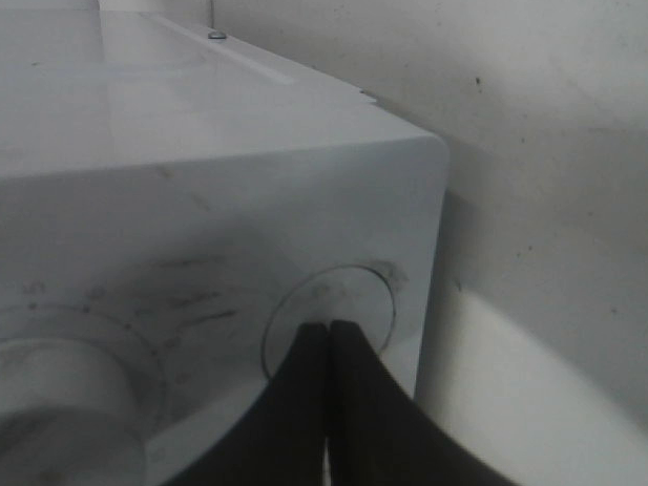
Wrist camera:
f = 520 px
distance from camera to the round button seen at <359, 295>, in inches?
4.9 in.

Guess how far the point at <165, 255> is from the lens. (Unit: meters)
0.096 m.

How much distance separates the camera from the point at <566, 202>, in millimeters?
115 mm.

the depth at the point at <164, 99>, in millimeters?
127 mm.

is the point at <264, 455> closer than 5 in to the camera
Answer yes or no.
Yes.

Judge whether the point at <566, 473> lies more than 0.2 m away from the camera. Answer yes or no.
No.

